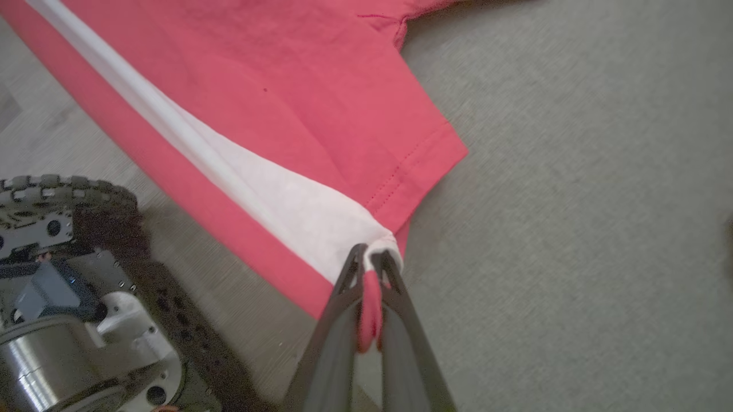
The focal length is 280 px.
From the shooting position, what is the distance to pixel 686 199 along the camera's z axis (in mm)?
154

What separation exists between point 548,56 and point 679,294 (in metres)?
0.157

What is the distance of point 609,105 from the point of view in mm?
160

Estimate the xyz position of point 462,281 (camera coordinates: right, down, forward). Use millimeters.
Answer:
(53, 29, 158)

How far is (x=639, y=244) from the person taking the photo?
151 millimetres

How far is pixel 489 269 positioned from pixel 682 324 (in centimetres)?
11.4

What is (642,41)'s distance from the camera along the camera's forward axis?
0.537 ft

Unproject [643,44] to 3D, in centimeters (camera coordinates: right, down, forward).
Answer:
(17.0, -11.4, 16.3)

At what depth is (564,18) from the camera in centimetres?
16.9

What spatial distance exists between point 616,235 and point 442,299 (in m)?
0.101

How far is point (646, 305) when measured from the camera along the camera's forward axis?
0.486ft

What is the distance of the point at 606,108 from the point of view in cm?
16.0

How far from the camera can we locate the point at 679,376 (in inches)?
5.85

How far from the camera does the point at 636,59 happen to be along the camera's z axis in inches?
6.38

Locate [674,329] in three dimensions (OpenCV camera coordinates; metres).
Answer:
(0.171, 0.056, 0.149)
